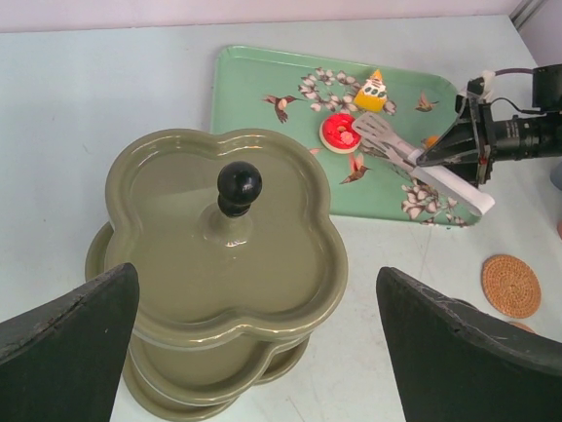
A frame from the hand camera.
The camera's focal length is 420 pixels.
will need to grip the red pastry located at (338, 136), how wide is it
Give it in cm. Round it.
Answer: 5 centimetres
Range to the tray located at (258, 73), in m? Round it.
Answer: 0.72 metres
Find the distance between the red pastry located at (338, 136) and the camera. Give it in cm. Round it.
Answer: 67 centimetres
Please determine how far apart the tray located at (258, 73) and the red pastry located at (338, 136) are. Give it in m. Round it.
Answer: 0.18 metres
